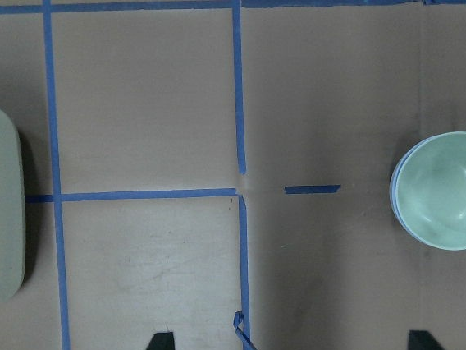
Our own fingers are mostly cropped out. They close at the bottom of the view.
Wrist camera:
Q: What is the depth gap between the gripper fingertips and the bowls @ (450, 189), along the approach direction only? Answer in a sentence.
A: The axial distance from the jaws to the bowls @ (450, 189) is 32.8 cm.
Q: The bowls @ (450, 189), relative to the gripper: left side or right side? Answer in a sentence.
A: To reach the bowls @ (450, 189), the hand has to go right.
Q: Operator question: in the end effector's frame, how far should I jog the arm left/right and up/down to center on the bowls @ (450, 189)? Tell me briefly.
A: It's 22.0 cm to the right and 3.3 cm up.
